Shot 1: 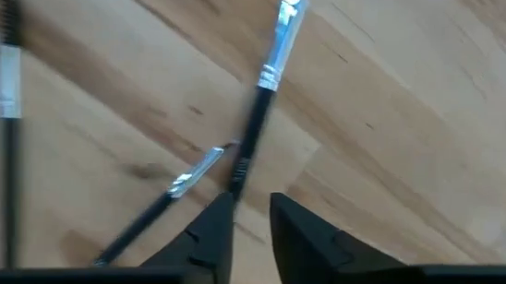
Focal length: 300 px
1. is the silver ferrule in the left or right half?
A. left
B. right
A.
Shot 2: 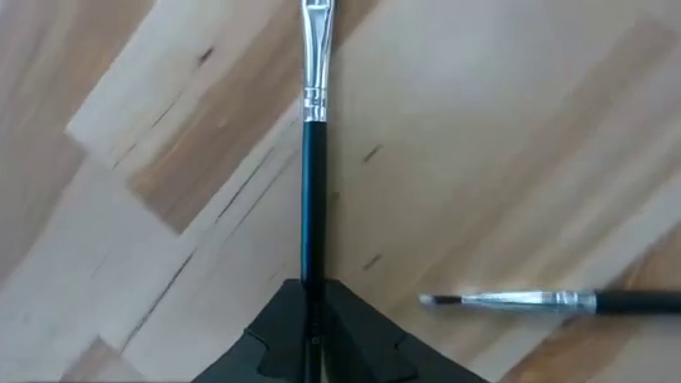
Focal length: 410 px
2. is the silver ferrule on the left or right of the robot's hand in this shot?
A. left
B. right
B.
